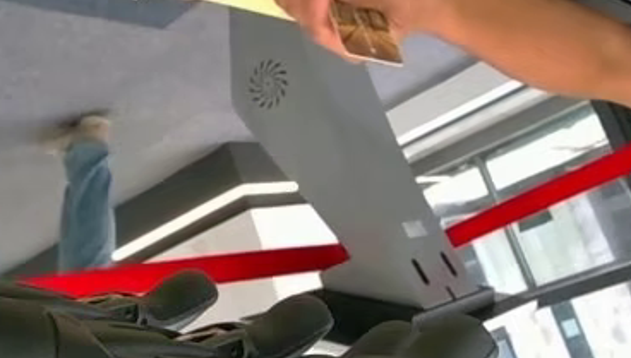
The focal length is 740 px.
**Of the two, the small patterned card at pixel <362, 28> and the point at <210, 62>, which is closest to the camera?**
The small patterned card at pixel <362, 28>.

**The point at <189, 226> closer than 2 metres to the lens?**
Nope.

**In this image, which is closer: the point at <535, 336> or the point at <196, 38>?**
The point at <196, 38>.

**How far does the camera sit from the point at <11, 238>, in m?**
3.90 metres.

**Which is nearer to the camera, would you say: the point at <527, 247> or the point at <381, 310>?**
The point at <381, 310>.

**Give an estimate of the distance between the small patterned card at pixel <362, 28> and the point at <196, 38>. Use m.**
1.96 metres.

